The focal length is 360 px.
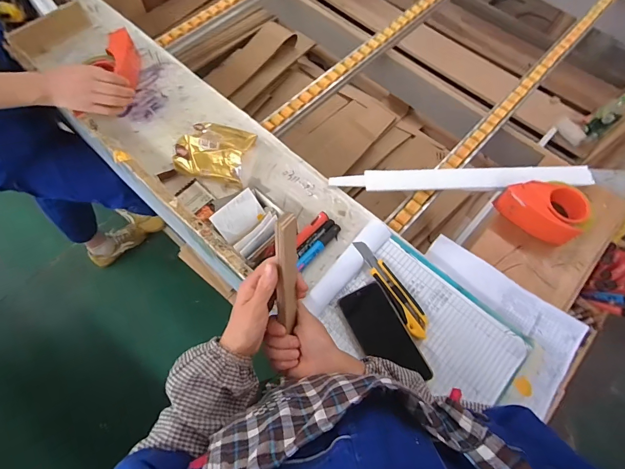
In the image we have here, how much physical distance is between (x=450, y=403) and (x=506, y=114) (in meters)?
0.71

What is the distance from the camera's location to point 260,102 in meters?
1.50

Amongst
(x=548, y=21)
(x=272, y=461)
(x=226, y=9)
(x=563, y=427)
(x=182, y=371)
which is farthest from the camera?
(x=548, y=21)

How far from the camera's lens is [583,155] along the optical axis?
1.43 m

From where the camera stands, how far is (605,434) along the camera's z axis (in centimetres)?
127.9

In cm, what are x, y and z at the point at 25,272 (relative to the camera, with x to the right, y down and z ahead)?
(-126.2, 16.6, 157.6)

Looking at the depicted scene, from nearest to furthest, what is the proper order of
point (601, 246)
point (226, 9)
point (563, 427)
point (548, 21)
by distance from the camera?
point (601, 246) < point (226, 9) < point (563, 427) < point (548, 21)

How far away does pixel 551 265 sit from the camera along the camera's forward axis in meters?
0.66

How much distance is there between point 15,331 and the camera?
142.9cm

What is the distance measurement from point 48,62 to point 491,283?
3.449 feet

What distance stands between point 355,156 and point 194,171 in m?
0.91

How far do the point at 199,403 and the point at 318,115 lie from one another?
1368 mm

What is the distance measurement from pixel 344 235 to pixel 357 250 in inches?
1.76

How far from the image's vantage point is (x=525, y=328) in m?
0.61

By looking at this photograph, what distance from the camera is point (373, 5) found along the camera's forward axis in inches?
73.87

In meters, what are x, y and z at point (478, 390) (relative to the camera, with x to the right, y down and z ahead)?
(0.243, 0.229, 0.525)

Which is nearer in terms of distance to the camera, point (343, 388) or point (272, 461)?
point (272, 461)

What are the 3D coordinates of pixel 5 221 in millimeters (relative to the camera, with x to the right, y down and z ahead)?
(-1440, -61, 1681)

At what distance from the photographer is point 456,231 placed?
1.29 metres

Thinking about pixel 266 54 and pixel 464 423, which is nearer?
pixel 464 423

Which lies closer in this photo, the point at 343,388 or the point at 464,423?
the point at 464,423

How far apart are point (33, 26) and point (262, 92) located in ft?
2.73

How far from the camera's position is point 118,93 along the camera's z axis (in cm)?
65.4
